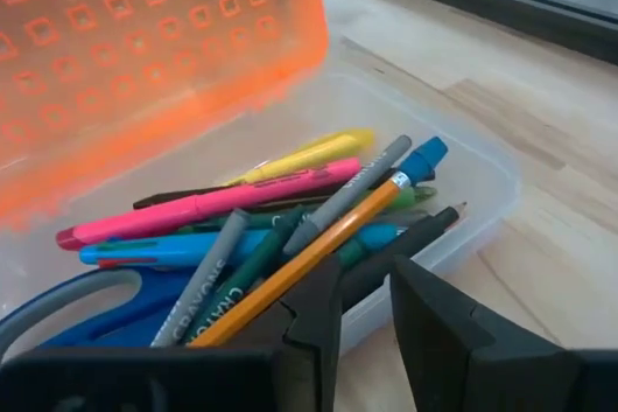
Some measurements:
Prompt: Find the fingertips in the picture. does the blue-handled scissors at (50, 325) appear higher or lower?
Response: Lower

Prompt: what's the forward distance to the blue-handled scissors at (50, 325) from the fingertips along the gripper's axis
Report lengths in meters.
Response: 0.037 meters

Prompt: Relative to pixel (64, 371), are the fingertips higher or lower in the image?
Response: Higher

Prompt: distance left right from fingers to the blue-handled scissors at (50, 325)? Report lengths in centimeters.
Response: Left by 13.1 centimeters

